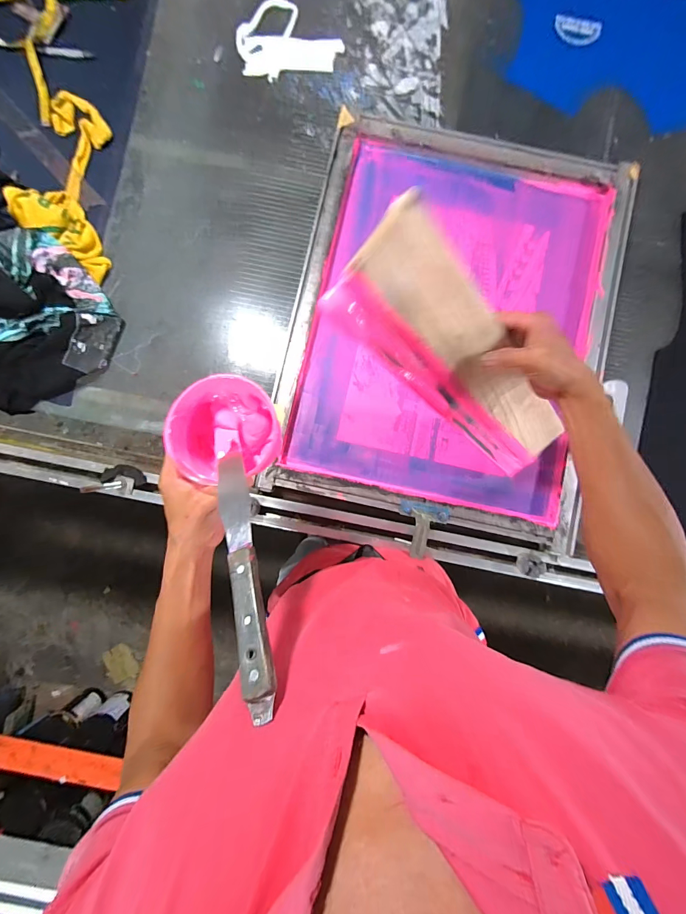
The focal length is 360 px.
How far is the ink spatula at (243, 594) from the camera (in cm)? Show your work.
Edges: (226, 429), (264, 726)
Physical size ≈ 27.2 cm
Size in pixels = √((264 − 226)² + (726 − 429)²) = 299 px
Distance from the camera = focal length × physical size / size in pixels = 360 × 27.2 / 299 = 32.7 cm
